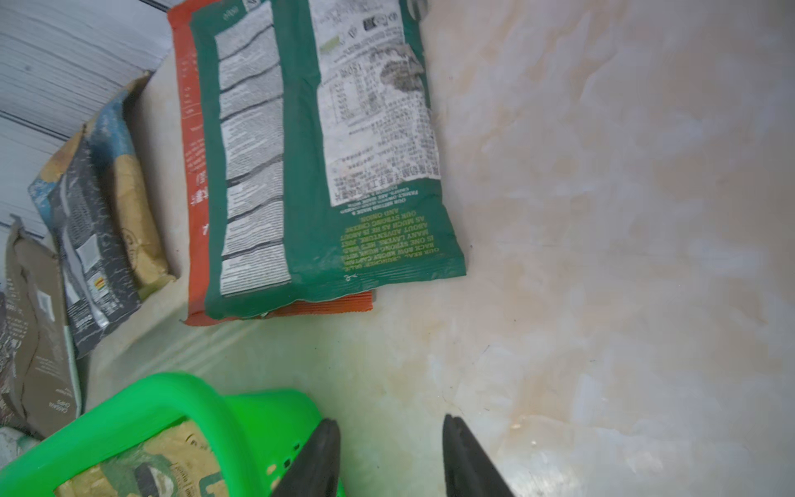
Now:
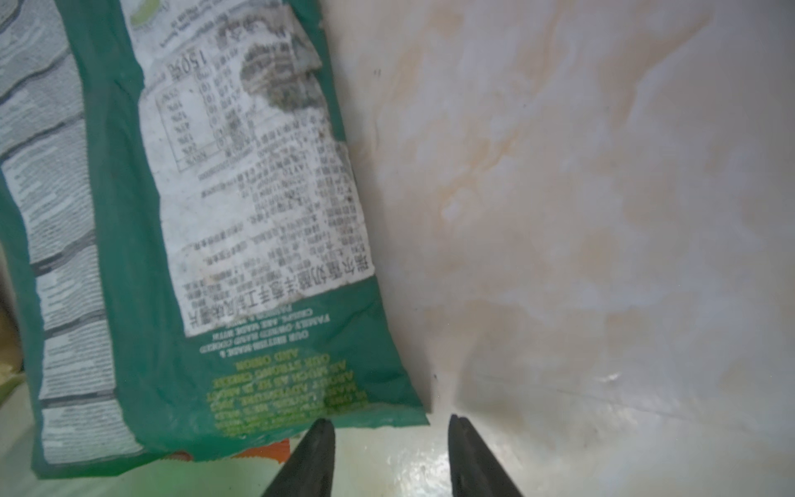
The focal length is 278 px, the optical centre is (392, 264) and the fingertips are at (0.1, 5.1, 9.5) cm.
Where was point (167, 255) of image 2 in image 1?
[325, 164]
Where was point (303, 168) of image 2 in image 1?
[410, 118]
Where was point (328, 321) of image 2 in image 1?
[417, 194]
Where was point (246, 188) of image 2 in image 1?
[376, 129]
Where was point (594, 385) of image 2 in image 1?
[566, 239]
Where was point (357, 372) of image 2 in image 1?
[429, 225]
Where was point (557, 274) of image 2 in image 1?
[544, 178]
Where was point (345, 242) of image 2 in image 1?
[428, 157]
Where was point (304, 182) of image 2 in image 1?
[409, 125]
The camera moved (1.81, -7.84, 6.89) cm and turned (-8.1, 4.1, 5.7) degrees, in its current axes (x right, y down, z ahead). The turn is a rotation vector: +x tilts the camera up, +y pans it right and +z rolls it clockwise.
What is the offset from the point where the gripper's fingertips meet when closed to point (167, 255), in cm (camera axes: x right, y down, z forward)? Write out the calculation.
In image 1: (325, 164)
Lens distortion: small, but non-square pixels can throw off triangulation
Estimated depth ≈ 10.3 cm
Right of the camera = (x − centre x) × depth ÷ focal length = (167 − 392) × 10.3 ÷ 278 = -8.3 cm
Down from the camera = (y − centre y) × depth ÷ focal length = (255 − 264) × 10.3 ÷ 278 = -0.3 cm
From the fingertips = (right, down, depth) − fingertips = (-8.3, -0.3, 10.3) − (0.1, 5.1, 9.5) = (-8.4, -5.4, 0.8) cm
Between the fingers? no
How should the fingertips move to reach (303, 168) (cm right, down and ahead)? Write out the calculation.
In image 1: (410, 118)
Lens distortion: small, but non-square pixels can throw off triangulation
Estimated depth ≈ 9.1 cm
Right of the camera ≈ -2.9 cm
Down from the camera ≈ -2.9 cm
From the fingertips = (right, down, depth) − fingertips = (-2.9, -2.9, 9.1) − (0.1, 5.1, 9.5) = (-3.0, -8.0, -0.4) cm
Between the fingers? no
